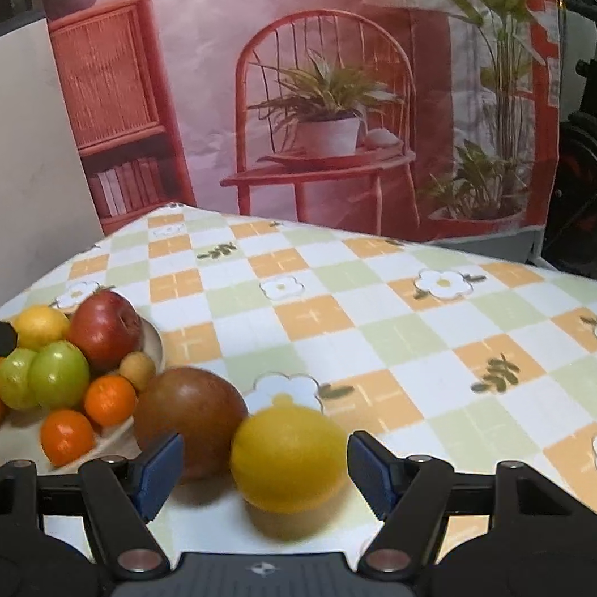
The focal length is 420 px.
Q1. Suppose the red apple moved straight down the image without any sideways drift. Would it end up in the left half of the frame?
A1. yes

Q2. If the brownish round fruit at (190, 406) got shoved toward the yellow lemon, would it move to the right from the camera's view?
A2. yes

Q3. Calling sorted(objects, key=lambda o: o.y) on pixel coordinates with y pointing down, which is first, the yellow lemon or the red apple?
A3. the red apple

Q4. From the viewpoint of someone standing in front of the camera but facing toward the lens, on which side, right or left, does the yellow lemon sit relative to the red apple?
A4. left

Q5. In a depth map where nearer surfaces are rendered brighter, which of the red apple or the yellow lemon would appear darker?
A5. the red apple

Q6. If a sonar at the camera pinged, whose echo would come back last, the yellow lemon or the red apple?
A6. the red apple

